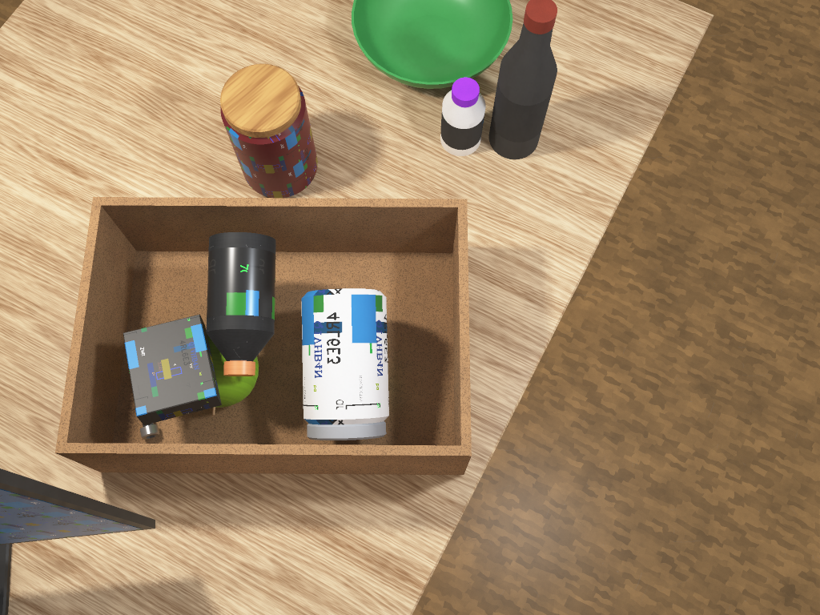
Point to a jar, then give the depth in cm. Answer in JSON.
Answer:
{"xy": [345, 363], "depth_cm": 79.6}

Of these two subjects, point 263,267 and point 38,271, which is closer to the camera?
point 263,267

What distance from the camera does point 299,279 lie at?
948 mm

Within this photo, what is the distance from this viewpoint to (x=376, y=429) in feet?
2.657

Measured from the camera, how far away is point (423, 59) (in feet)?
3.427

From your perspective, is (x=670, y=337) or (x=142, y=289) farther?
(x=670, y=337)

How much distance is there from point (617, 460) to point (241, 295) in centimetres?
101.6

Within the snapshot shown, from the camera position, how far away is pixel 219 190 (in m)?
0.989

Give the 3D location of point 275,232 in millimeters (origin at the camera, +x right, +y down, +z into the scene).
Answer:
(-145, -81, 909)

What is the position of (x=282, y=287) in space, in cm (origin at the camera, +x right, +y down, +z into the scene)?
(-14.4, -2.3, 94.5)

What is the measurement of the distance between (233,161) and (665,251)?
104.3 centimetres

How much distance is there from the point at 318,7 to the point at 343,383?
539mm

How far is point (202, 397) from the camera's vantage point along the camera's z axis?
783mm

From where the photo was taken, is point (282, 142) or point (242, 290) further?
point (282, 142)

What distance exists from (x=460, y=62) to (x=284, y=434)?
19.86 inches

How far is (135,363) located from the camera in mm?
795

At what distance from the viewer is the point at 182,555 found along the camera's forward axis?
2.793ft

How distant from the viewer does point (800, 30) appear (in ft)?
6.295
